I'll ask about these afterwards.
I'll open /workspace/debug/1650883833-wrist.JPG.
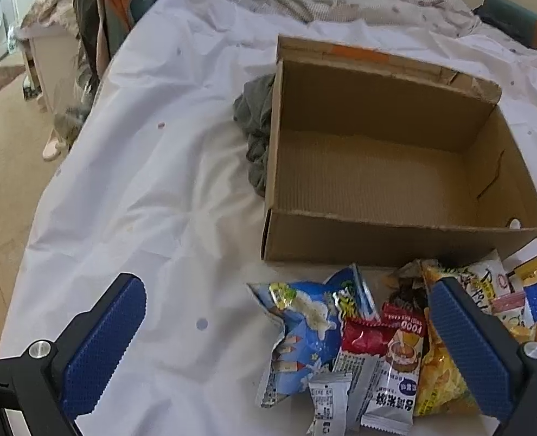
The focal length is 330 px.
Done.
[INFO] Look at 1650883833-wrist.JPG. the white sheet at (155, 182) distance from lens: 0.364 m
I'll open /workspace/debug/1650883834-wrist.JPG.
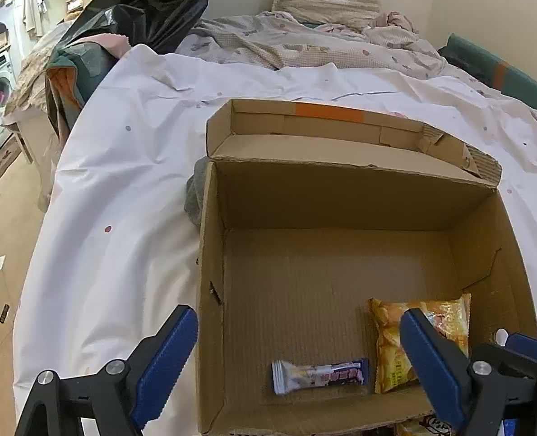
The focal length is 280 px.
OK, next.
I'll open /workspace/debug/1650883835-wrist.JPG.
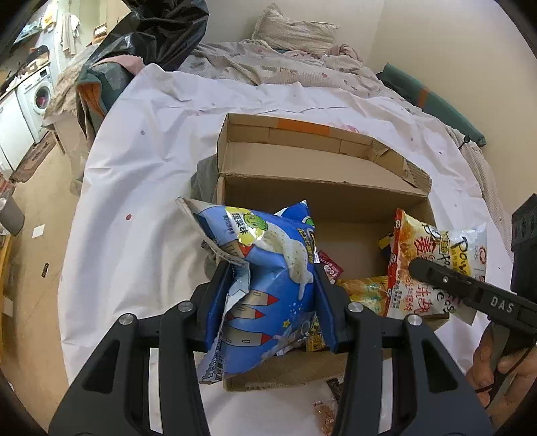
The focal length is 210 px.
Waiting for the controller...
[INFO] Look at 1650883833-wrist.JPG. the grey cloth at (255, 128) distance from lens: 0.419 m
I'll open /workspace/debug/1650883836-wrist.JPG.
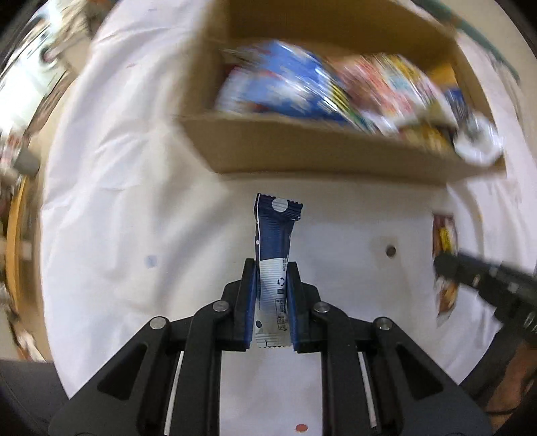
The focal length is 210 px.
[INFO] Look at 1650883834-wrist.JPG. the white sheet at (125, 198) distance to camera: 0.335 m
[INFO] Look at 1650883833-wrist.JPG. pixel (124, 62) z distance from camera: 0.433 m
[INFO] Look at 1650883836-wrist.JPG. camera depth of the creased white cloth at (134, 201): 0.150 m
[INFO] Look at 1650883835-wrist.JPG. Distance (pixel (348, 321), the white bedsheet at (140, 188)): 0.342 m
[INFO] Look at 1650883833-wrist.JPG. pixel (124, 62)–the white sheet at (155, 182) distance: 0.224 m
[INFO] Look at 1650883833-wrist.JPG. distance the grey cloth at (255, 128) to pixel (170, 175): 0.125 m
